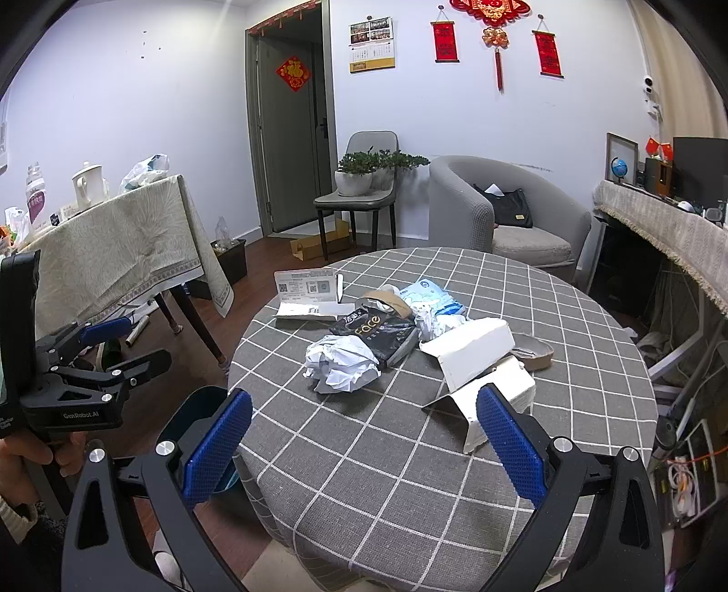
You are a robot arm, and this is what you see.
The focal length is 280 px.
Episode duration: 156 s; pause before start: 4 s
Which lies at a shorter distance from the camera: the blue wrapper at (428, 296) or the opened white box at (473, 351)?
The opened white box.
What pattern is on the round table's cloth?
It has a grid of white lines on a grey background.
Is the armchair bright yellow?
No, it's grey.
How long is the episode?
156 s
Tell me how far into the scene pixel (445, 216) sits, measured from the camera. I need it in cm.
107.6 cm.
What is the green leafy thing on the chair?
A potted plant
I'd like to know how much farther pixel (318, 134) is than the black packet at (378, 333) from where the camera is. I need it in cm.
215.9 cm.
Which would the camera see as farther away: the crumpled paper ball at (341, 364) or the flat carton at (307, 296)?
The flat carton.
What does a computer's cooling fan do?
It moves air over hot parts to keep them from overheating.
